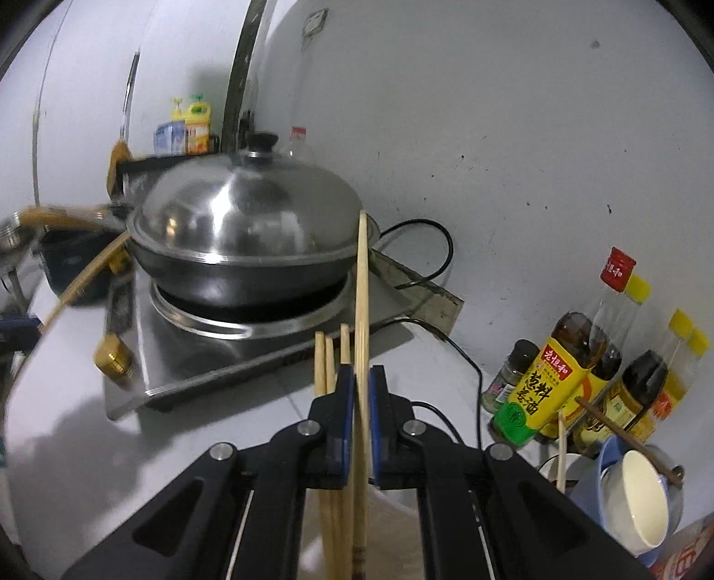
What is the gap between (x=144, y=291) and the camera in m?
0.290

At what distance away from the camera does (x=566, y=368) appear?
0.208m

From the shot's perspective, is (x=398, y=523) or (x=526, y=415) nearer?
(x=398, y=523)

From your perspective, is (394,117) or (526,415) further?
(394,117)

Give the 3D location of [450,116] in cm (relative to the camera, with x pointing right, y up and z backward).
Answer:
(14.7, 27.4, -36.5)

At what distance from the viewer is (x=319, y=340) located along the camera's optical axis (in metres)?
0.140

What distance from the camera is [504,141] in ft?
1.039

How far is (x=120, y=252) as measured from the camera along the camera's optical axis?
316 mm

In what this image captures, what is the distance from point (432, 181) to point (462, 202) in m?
0.064

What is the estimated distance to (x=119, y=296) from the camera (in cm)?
28.0

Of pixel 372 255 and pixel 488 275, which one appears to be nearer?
pixel 488 275

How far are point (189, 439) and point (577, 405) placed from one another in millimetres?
438

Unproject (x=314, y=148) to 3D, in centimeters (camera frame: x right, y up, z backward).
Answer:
(-10.5, 34.6, -62.4)

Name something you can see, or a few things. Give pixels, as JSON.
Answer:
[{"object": "blue bowl", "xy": [589, 482]}, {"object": "white bowl", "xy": [639, 496]}]

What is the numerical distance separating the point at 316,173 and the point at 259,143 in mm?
83

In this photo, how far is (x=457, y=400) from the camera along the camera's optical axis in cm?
34.3

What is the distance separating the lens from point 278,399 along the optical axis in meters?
0.299

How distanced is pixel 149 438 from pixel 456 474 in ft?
0.998
